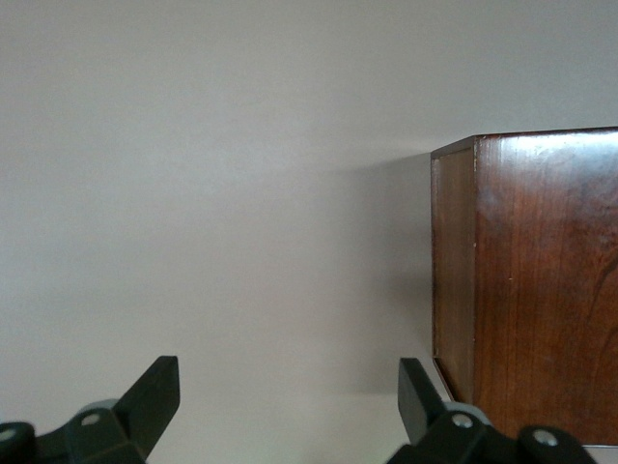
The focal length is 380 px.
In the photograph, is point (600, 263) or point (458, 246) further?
point (458, 246)

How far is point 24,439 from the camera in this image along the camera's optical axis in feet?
0.33

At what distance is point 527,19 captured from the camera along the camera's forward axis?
0.55 m

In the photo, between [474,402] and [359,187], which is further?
[359,187]

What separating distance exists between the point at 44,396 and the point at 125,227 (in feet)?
1.24

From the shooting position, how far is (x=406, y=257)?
24.05 inches

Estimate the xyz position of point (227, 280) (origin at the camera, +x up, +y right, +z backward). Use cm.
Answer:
(-7.7, -14.6, -64.6)

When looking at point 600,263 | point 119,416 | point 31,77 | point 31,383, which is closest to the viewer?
point 119,416

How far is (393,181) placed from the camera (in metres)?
0.60

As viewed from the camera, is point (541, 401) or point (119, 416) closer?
point (119, 416)

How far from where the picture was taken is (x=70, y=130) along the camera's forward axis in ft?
2.09

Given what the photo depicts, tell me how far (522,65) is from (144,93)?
597 mm

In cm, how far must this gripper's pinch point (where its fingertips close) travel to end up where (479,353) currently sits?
32.2

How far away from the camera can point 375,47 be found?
573 millimetres

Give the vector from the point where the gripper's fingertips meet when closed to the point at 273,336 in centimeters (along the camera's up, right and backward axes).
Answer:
(-11.3, -5.6, -48.7)

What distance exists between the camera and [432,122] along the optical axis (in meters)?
0.58

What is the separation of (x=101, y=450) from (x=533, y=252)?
41.2 centimetres

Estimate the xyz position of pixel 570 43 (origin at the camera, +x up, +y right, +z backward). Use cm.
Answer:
(28.2, 38.0, -54.6)

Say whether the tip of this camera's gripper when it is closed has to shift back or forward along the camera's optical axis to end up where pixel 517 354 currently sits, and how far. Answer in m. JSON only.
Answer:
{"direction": "forward", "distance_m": 0.242}

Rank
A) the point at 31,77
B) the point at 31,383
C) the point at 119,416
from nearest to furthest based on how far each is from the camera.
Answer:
the point at 119,416 → the point at 31,77 → the point at 31,383

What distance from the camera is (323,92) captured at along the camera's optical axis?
1.932 feet

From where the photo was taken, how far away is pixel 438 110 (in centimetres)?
57.5

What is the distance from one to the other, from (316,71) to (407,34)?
14.9 cm

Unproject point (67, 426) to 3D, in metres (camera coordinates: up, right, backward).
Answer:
(-0.054, -0.070, -0.105)

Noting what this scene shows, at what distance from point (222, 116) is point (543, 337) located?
541mm

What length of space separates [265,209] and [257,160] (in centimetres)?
8.0

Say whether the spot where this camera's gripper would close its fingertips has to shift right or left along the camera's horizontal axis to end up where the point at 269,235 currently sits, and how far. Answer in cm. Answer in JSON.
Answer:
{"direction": "left", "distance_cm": 6.0}
